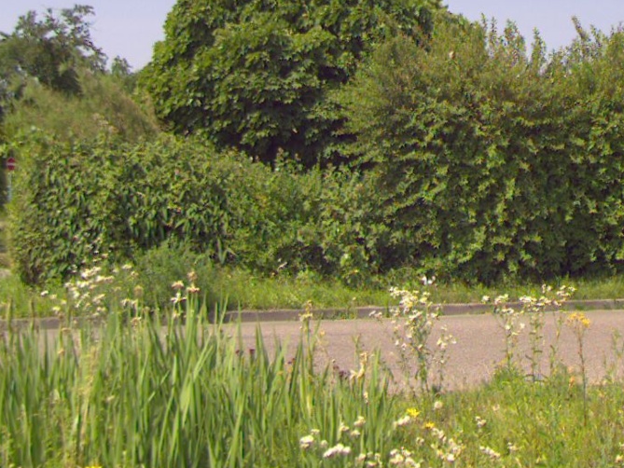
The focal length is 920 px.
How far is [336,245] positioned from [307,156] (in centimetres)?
343

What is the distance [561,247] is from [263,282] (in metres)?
4.37

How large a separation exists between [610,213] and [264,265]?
4649 mm

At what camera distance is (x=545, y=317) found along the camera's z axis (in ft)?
33.0

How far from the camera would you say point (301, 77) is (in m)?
13.9

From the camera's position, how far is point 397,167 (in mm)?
11861

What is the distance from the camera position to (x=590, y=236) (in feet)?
39.6

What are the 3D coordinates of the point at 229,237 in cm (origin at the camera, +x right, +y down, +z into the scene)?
(-101, 3, 1184)

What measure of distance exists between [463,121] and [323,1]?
3.78 meters

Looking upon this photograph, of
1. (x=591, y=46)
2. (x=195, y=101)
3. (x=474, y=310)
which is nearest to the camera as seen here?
(x=474, y=310)

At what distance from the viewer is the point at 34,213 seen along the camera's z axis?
12196 mm

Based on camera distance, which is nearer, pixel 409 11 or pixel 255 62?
pixel 255 62

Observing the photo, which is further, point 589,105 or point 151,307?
point 589,105

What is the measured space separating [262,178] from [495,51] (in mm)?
3535

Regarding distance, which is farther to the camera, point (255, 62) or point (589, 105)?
point (255, 62)

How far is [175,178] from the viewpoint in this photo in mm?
11961

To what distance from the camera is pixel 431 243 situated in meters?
12.1

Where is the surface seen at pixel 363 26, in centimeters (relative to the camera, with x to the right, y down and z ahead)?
(81, -312, 1419)

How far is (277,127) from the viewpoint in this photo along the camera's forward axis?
1407 centimetres

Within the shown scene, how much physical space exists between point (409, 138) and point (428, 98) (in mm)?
1001

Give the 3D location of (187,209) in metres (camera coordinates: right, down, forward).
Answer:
(-1.55, -0.31, 11.87)

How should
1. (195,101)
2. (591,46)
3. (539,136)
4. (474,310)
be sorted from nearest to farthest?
(474,310) < (539,136) < (591,46) < (195,101)

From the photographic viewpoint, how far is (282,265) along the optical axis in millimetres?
11762
